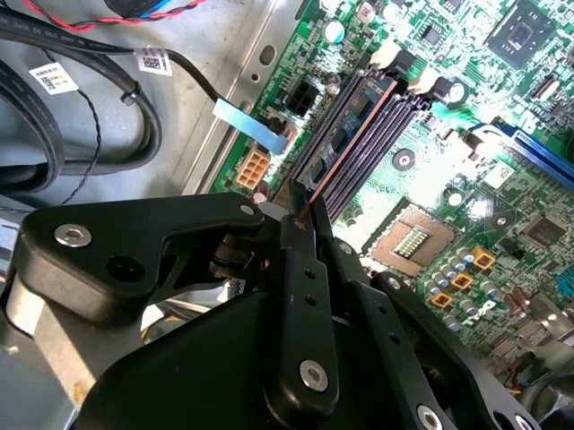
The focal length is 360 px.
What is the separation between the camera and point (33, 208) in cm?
19.3

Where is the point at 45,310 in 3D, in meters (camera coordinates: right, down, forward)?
(-0.045, 0.018, 0.066)

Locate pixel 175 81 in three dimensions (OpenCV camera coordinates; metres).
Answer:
(-0.055, -0.067, 0.177)

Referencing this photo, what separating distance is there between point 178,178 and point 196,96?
0.05m

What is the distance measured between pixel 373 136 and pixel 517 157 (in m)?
0.08

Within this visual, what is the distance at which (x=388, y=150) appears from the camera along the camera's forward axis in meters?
0.18

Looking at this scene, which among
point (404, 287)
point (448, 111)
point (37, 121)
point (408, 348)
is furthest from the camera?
point (448, 111)

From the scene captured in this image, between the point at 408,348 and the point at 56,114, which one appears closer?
the point at 408,348

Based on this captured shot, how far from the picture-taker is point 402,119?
0.17 meters

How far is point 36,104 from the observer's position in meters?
0.15

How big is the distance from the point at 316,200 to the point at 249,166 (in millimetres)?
39

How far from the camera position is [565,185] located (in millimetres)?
196

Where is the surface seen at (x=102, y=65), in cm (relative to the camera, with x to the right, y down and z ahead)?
(-7.9, -6.4, 15.1)

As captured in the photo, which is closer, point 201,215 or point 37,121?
point 201,215

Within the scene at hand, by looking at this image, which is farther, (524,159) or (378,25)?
(524,159)

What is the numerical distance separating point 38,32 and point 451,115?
7.17 inches

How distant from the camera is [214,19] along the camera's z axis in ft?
0.53

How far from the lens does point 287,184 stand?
177 mm

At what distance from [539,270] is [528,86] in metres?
0.12

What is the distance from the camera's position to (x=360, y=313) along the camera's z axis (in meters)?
0.09

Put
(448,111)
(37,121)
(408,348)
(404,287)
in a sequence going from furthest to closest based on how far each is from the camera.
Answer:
(448,111)
(37,121)
(404,287)
(408,348)

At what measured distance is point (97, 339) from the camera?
2.51 inches

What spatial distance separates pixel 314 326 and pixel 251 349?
0.54 inches
